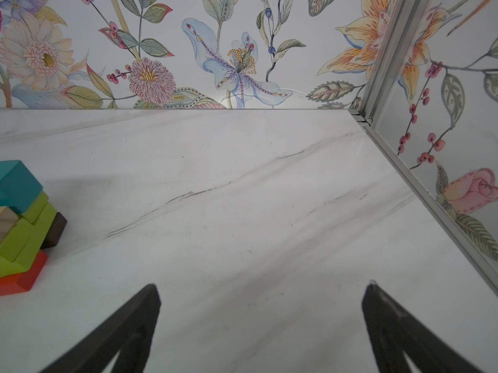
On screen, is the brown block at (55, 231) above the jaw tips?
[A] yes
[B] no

A

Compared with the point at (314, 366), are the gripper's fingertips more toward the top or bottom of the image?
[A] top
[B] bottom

A

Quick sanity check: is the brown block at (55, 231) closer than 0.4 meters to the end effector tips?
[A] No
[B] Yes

B

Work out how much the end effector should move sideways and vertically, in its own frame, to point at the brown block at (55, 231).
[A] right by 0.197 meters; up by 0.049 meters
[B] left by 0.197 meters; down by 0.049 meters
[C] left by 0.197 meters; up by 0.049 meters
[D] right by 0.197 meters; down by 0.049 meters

B

